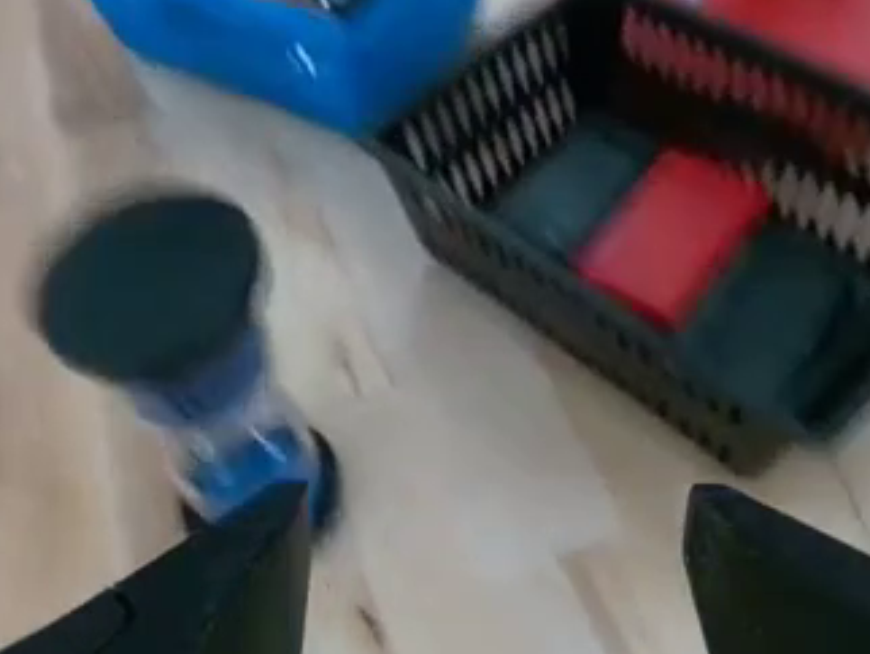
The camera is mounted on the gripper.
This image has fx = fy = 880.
> For a student exercise: find the displacement, in the gripper frame, from the fingertips to the small hourglass.
Left by 6 centimeters, up by 1 centimeter, forward by 6 centimeters
> Could you tell me the side and height adjustment to line the gripper up with the black tray located at (611, 52)?
Right by 5 centimeters, up by 5 centimeters
> Give the horizontal offset in the image from the fingertips to the red block located at (652, 258).
Right by 6 centimeters
> remaining TCP advance to the red block located at (652, 258)?
Roughly 16 centimeters
